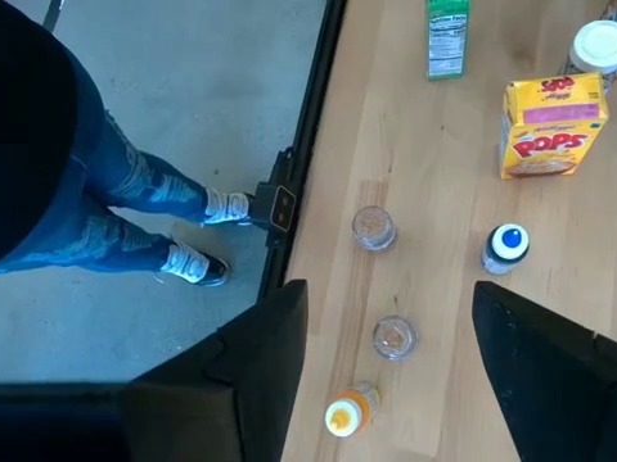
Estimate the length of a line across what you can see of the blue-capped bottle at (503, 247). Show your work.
Physical size: about 3.5 cm
Opposite edges: (490, 234), (519, 263)
Apparent size = sqrt((519 - 490)^2 + (263 - 234)^2) = 41 px
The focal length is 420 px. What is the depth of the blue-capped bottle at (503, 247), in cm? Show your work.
Distance = focal length * physical size / apparent size = 420 * 3.5 / 41 = 35.9 cm
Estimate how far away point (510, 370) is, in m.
0.085
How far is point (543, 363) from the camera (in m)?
0.074
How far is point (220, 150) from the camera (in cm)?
152.6
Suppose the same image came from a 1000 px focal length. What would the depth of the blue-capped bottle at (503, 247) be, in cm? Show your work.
Distance = focal length * physical size / apparent size = 1000 * 3.5 / 41 = 85.4 cm
